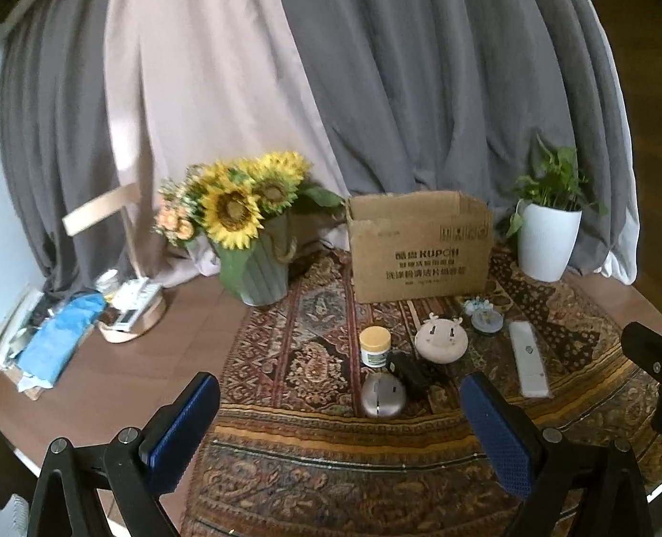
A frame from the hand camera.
Prompt: Between the spot at pixel (x=548, y=160) and the spot at pixel (x=322, y=229), what's closest to the camera?
Response: spot at pixel (x=548, y=160)

Prompt: From this vantage point, how far off is the spot at pixel (x=457, y=250) (inches)? Just the number.
Response: 16.5

Prompt: Can you measure the spot at pixel (x=322, y=229) to the spot at pixel (x=333, y=519) (inches)? Just the number.
Response: 21.8

Prompt: Kindly provide the distance between the spot at pixel (x=548, y=160) and the spot at pixel (x=457, y=250). (Unit: inches) Just the number.
Response: 11.0

